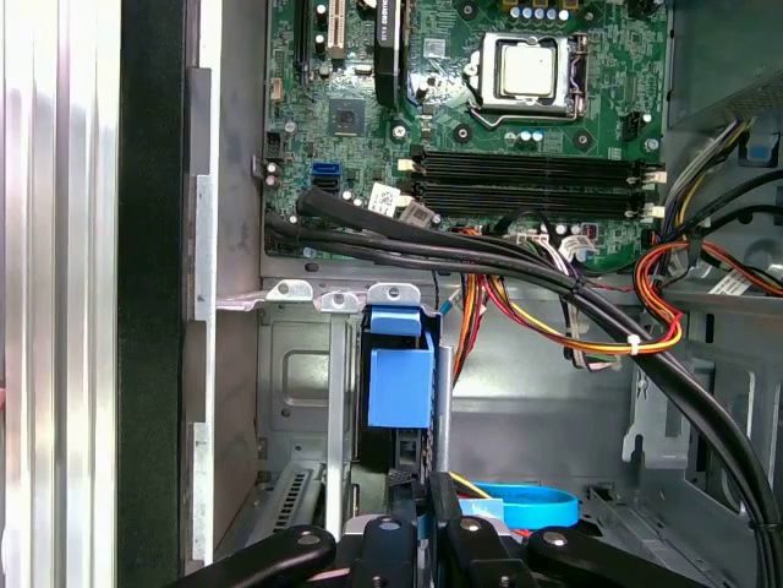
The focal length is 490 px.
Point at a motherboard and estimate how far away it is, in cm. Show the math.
Pixel: (444, 115)
Opposite edges: (266, 125), (659, 135)
Size in pixels = √((659 − 266)² + (135 − 125)²) = 393 px
True size ≈ 24.2 cm
Depth = focal length × true size ÷ size in pixels = 490 × 24.2 ÷ 393 = 30.2 cm
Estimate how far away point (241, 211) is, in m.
0.256
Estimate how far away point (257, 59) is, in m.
0.274
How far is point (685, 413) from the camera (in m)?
0.213
